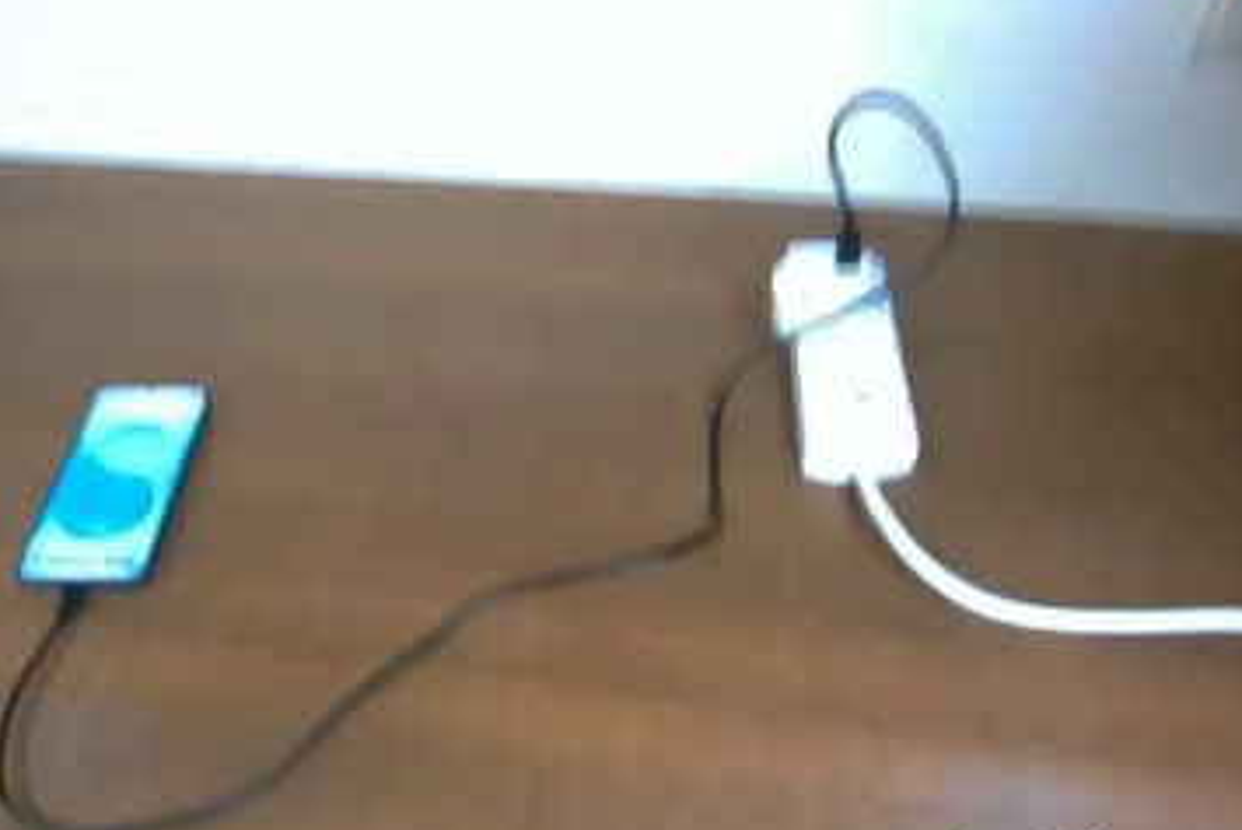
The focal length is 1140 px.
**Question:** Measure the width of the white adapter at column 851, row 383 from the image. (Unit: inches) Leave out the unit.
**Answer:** 2.7

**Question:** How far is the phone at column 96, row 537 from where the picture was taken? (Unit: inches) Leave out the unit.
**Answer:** 25.5

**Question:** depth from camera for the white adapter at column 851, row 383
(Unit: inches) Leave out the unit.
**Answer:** 27.1

